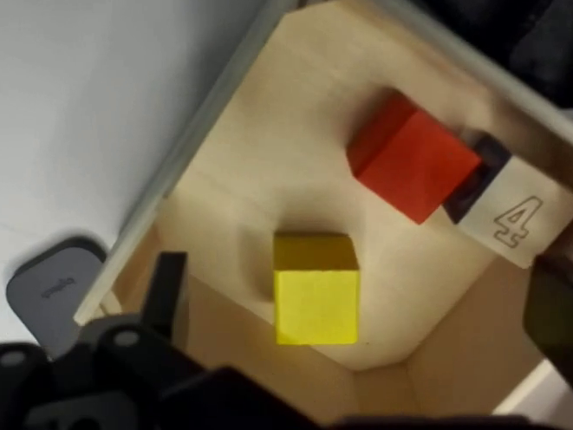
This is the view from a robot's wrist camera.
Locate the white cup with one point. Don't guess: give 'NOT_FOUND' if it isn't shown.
NOT_FOUND

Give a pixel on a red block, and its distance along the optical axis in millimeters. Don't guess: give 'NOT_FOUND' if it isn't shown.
(418, 161), 208 millimeters

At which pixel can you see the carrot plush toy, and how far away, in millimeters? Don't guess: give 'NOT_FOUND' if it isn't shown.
NOT_FOUND

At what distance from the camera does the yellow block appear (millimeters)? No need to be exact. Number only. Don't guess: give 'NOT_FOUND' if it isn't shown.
226

